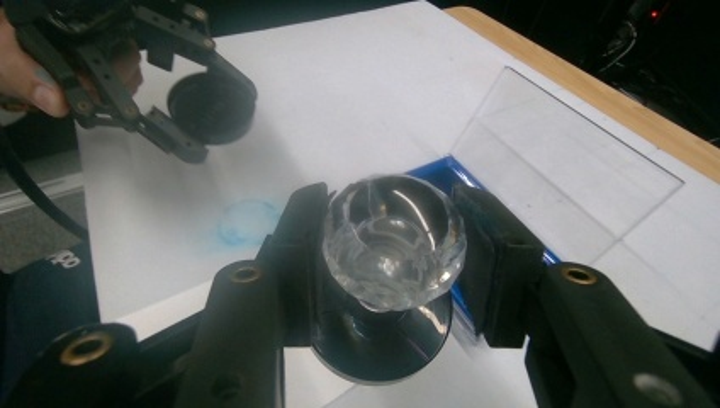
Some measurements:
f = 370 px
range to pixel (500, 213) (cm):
8.8
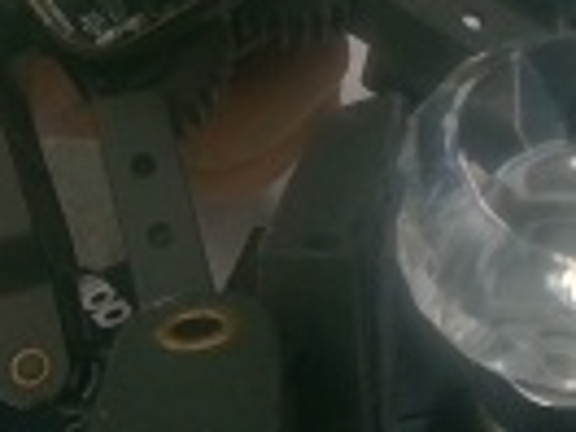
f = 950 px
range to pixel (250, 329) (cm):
7.4
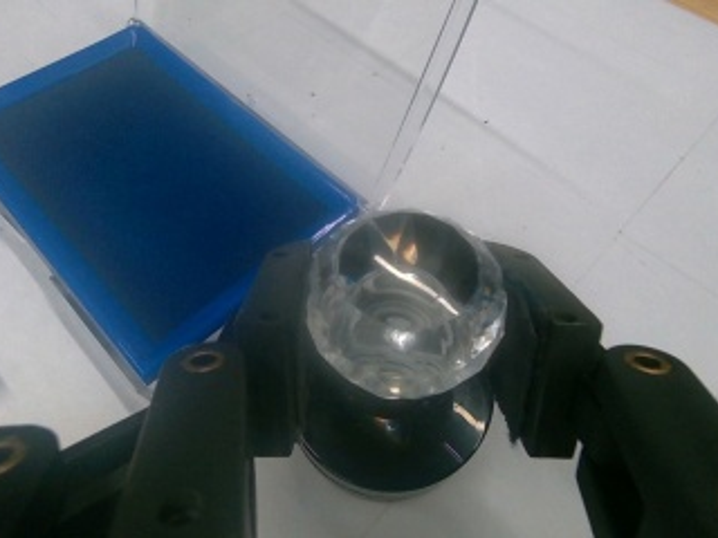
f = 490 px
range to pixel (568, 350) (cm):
7.6
